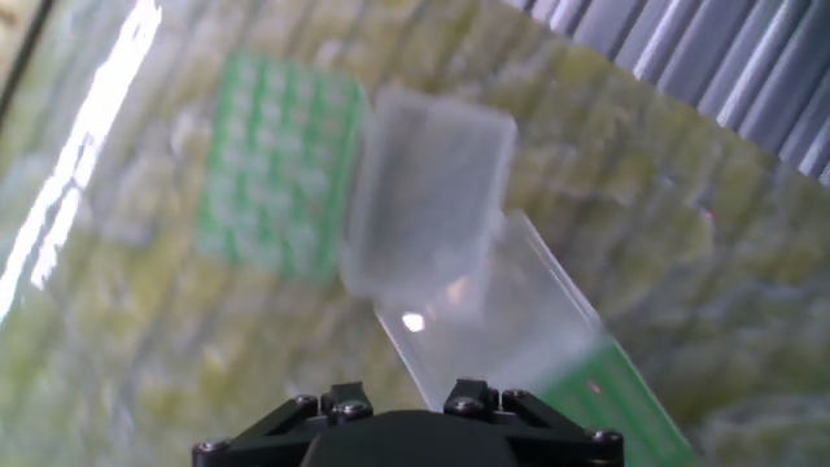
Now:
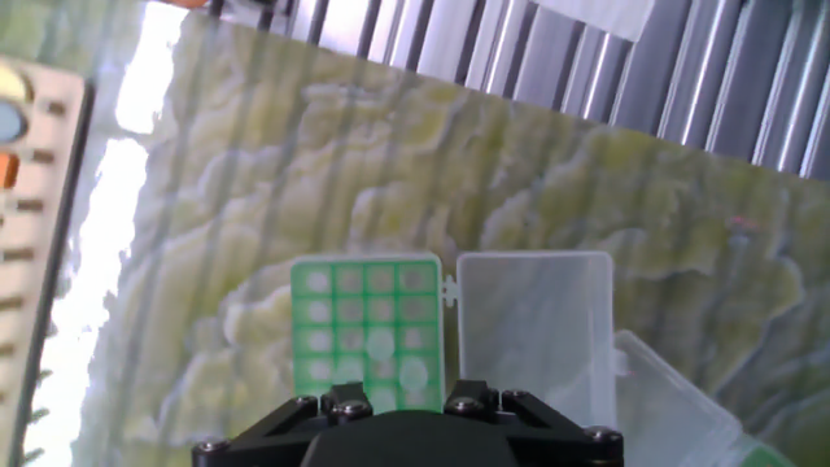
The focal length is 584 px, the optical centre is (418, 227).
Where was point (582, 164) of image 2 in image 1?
[537, 70]
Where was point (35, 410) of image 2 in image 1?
out of view
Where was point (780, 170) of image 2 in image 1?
[719, 123]
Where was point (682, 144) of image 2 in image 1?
[634, 73]
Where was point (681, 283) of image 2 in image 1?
[599, 208]
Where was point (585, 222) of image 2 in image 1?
[525, 126]
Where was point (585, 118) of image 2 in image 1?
[551, 26]
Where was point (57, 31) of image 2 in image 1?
out of view
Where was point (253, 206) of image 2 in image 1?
[219, 30]
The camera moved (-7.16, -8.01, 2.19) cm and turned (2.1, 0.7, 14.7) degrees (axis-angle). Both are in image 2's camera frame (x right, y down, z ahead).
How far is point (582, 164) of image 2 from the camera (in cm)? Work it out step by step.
In image 1: (537, 70)
Lens distortion: small
Without the rotation = (537, 70) rotated by (-2.1, -0.7, -14.7) degrees = (488, 69)
Shift in y = 69 − 164 = -95 px
Pixels from centre = 69 − 227 = -158 px
Depth = (focal length × move down − pixels from centre × move ahead) / shift = (584 × (-8.01) − (-158) × 2.19) / (-95) = (-4677.84 − (-346.02)) / (-95) = -4331.82 / (-95) = 45.6 cm
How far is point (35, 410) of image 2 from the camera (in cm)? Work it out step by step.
In image 1: out of view, so can't triangulate
Estimated depth ≈ 46.5 cm
